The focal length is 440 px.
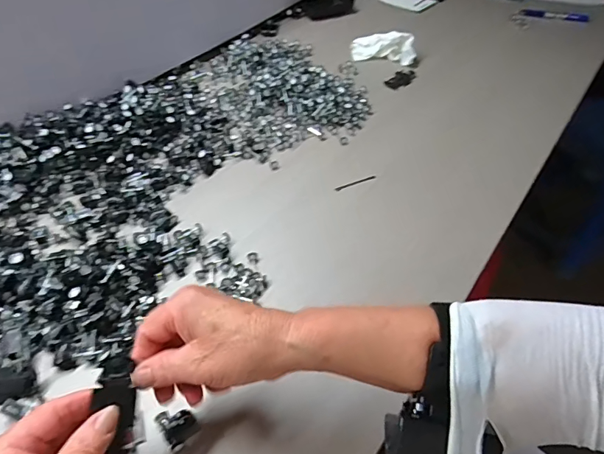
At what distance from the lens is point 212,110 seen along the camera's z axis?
2.107 feet

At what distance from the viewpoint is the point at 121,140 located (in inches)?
22.32

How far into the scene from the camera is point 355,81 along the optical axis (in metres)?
0.708

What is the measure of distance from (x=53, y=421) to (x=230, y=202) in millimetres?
303

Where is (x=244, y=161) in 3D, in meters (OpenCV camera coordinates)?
(-0.076, -0.086, 0.580)

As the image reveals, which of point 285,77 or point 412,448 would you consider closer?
point 412,448

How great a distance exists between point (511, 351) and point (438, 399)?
53mm

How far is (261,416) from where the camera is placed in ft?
1.186

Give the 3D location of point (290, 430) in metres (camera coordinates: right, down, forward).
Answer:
(-0.009, 0.166, 0.357)

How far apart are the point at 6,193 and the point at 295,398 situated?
15.81 inches

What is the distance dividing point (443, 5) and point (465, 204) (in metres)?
0.603

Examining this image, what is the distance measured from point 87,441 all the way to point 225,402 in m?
0.121

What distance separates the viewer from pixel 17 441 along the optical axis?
0.260m

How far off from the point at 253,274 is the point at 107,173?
0.790ft

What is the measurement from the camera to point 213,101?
66.5 cm

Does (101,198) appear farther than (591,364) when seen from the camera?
Yes

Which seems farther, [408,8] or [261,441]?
[408,8]

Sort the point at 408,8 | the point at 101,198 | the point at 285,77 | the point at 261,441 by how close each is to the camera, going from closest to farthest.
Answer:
the point at 261,441
the point at 101,198
the point at 285,77
the point at 408,8

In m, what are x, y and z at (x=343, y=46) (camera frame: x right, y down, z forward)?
(0.075, -0.326, 0.792)

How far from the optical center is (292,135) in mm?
611

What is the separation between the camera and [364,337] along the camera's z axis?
0.891ft

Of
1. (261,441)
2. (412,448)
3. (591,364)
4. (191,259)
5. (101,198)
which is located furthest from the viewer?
(101,198)

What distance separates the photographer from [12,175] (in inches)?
19.80
